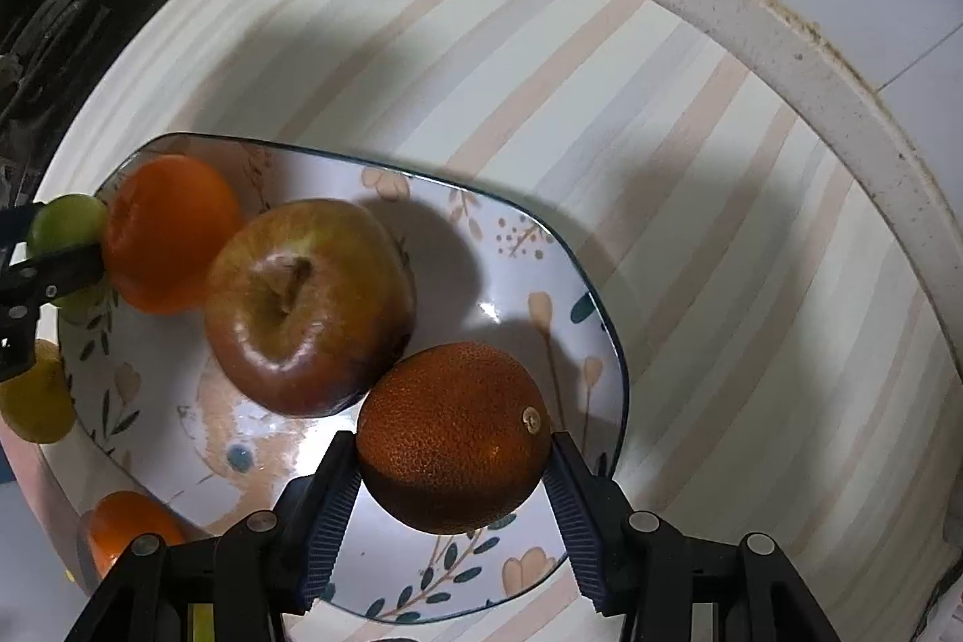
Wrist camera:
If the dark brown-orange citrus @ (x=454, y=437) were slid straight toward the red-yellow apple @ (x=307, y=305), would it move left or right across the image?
left
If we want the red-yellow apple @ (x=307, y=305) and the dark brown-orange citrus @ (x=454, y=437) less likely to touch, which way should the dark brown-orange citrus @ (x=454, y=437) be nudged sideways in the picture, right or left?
right
